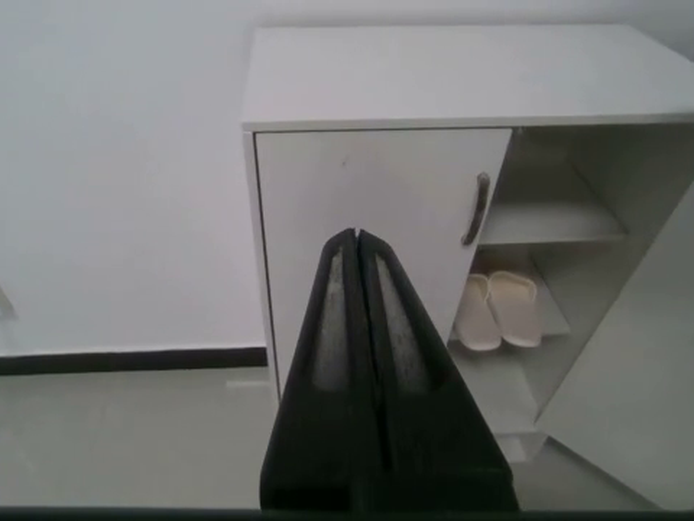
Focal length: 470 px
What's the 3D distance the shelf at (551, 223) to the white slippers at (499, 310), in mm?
190 mm

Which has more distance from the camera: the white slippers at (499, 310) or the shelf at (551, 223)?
the white slippers

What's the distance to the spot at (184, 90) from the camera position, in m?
0.664 m

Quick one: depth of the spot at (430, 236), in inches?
20.8 in

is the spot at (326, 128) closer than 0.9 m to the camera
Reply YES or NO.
YES

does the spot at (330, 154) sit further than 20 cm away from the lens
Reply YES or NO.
YES

